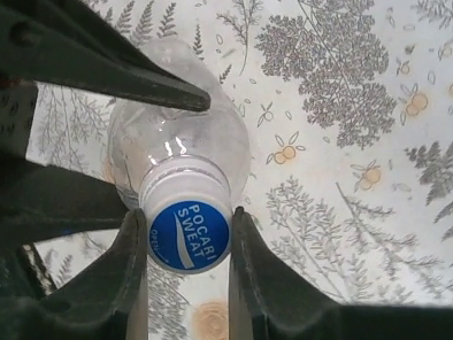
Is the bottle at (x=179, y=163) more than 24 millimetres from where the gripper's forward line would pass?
Nope
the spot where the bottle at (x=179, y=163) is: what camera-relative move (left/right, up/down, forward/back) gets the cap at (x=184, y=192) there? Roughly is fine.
Left: 2 millimetres, then up: 9 millimetres, then forward: 15 millimetres
